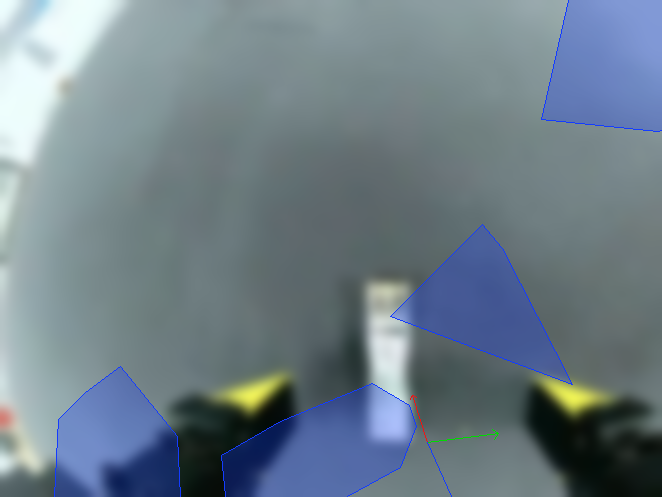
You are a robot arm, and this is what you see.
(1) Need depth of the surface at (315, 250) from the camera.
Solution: 12.1 cm from the camera.
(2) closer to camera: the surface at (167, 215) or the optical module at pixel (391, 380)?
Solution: That's the optical module at pixel (391, 380).
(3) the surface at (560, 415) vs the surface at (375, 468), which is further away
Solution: That would be the surface at (375, 468).
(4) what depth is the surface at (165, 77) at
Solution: The surface at (165, 77) sits about 17.2 cm away.
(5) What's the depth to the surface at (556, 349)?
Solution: Roughly 8.9 cm.
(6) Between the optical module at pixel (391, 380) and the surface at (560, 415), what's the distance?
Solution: I get 5.5 cm.
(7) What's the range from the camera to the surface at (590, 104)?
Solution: Roughly 9.8 cm from the viewpoint.
